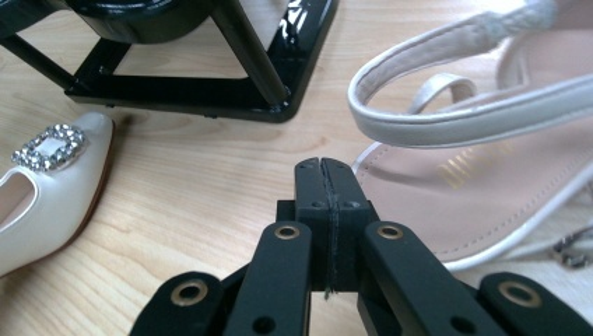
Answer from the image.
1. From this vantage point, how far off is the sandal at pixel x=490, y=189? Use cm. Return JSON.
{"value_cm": 13.6}
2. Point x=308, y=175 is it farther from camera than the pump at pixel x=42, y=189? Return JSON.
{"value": false}
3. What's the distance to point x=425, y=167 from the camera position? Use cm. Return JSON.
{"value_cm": 16.2}
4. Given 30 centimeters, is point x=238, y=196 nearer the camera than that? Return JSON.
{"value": true}
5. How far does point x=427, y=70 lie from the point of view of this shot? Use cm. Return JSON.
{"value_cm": 19.2}
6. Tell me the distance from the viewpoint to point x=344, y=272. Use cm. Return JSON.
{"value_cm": 8.1}
